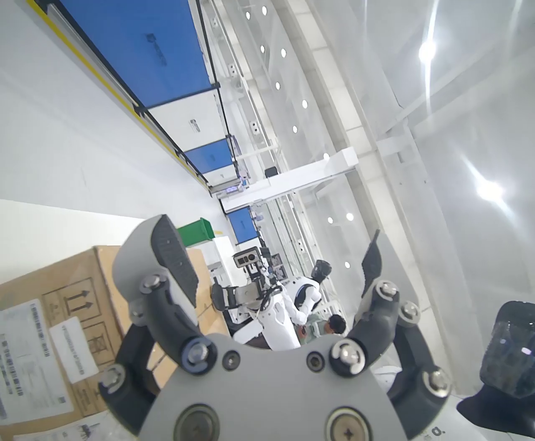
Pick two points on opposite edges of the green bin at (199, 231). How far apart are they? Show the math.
True span ≈ 23.0 cm
Opposite edges: (192, 223), (201, 243)
Apparent span = √((201 − 192)² + (243 − 223)²) = 22 px
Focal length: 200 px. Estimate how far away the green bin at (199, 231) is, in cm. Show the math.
Depth = focal length × true span ÷ apparent span = 200 × 23.0 ÷ 22 = 209.1 cm
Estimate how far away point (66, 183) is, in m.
1.117
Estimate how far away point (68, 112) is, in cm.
128.8
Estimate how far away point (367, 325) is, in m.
0.066
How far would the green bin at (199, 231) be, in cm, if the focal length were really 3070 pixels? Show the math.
Depth = focal length × true span ÷ apparent span = 3070 × 23.0 ÷ 22 = 3209.5 cm
